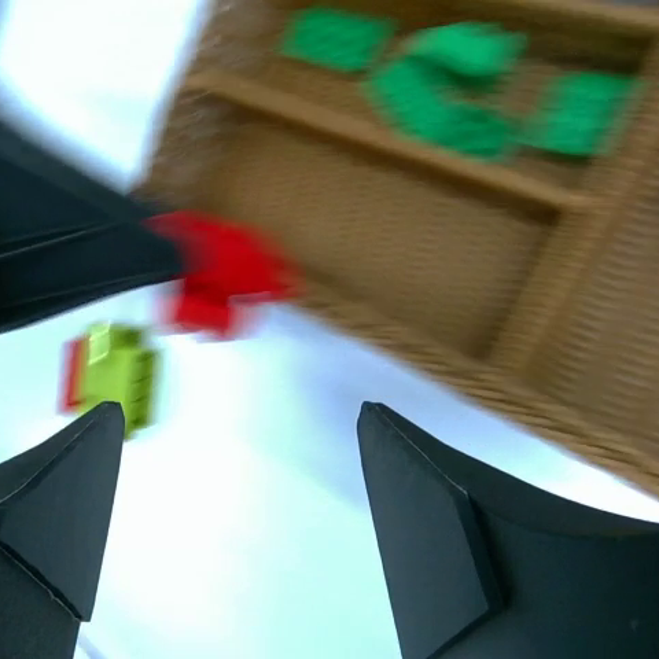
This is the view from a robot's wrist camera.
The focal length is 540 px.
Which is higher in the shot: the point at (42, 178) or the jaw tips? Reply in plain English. The point at (42, 178) is higher in the shot.
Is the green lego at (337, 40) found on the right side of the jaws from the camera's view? yep
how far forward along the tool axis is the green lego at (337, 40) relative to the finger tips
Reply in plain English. Measured along the approach axis, the fingertips are short of the green lego at (337, 40) by 12.4 in.
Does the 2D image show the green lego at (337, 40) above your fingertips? Yep.
